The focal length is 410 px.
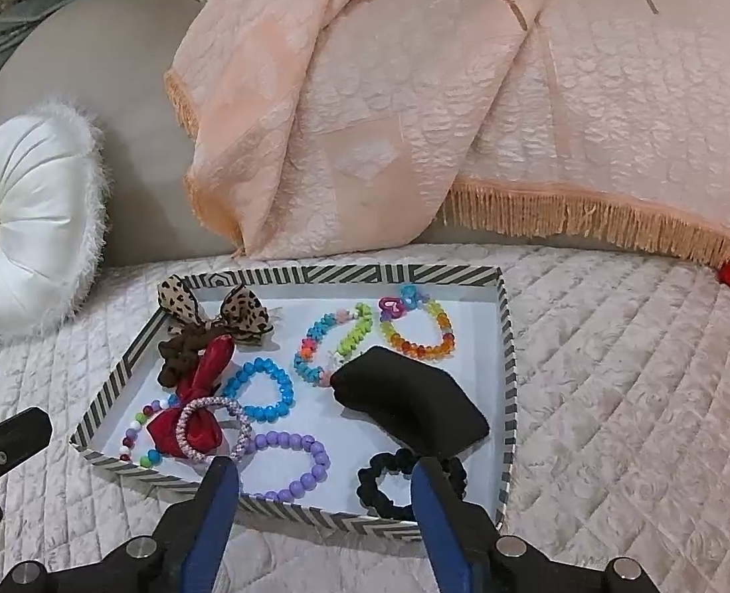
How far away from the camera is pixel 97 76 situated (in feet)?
1.487

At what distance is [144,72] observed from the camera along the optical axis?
17.73 inches

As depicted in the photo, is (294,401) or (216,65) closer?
(294,401)

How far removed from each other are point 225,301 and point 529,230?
308 mm

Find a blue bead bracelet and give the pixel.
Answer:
(262, 391)

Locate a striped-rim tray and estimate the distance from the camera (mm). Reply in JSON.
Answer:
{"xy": [509, 370], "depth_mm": 264}

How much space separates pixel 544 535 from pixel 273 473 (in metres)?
0.183

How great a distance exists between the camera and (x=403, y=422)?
255 mm

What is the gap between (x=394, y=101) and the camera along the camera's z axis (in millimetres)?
377

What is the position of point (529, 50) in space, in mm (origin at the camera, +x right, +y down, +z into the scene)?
(161, -239, 319)

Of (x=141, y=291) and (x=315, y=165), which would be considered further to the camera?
(x=141, y=291)

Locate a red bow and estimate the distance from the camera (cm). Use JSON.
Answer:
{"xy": [202, 376], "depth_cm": 30.5}

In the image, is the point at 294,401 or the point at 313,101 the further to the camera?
the point at 313,101

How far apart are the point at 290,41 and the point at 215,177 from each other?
17.9cm

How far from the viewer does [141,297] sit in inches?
19.61

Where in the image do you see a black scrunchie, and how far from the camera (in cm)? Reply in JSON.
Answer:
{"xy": [381, 479], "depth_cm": 24.1}

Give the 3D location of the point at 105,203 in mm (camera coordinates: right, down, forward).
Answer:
(-349, -143, 475)

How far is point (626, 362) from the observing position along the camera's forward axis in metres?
0.284

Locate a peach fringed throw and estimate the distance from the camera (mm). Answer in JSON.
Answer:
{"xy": [480, 91], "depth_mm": 338}

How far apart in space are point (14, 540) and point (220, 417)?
0.239 metres

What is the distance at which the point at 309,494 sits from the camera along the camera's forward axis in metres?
0.240

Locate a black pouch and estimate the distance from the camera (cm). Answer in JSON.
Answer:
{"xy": [414, 404], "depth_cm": 24.7}

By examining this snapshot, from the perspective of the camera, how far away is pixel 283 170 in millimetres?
454
